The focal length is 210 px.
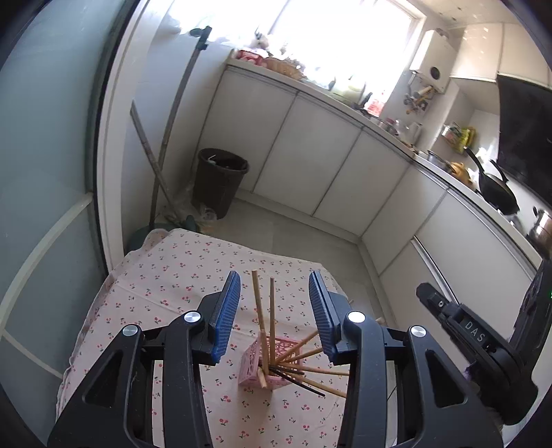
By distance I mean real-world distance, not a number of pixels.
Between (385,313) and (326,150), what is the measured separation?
3.111 ft

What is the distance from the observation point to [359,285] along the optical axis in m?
1.120

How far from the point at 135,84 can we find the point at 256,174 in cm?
98.1

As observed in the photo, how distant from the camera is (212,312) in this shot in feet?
0.278

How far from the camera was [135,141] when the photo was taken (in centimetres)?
46.2

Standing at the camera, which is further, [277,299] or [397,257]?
[397,257]

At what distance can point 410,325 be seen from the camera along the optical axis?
0.754 metres

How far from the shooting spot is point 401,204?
1.106 meters

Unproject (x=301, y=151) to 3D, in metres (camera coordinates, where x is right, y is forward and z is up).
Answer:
(0.137, 1.108, 0.404)

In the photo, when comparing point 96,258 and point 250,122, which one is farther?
point 250,122

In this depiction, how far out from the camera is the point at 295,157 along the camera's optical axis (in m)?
1.129

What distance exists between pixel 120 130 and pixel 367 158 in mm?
1184

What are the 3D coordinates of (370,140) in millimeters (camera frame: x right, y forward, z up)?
(534, 1048, 478)

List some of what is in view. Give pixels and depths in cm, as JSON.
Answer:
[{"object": "pink basket", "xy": [254, 367], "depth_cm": 25.6}]

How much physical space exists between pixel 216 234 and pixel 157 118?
1.961 feet

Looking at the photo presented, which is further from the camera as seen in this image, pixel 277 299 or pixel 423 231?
pixel 423 231

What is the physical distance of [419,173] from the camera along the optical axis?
3.316ft

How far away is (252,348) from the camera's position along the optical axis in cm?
30.2
